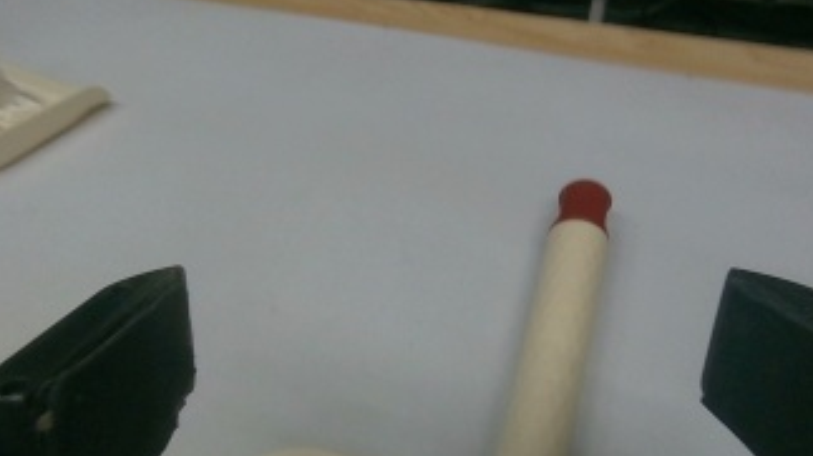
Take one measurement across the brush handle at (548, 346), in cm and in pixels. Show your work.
Actual size ≈ 2.0 cm
Opposite edges: (525, 342), (584, 353)
Apparent size = √((584 − 525)² + (353 − 342)²) = 60 px
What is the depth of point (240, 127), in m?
0.312
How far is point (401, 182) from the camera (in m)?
0.268
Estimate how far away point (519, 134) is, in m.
0.290
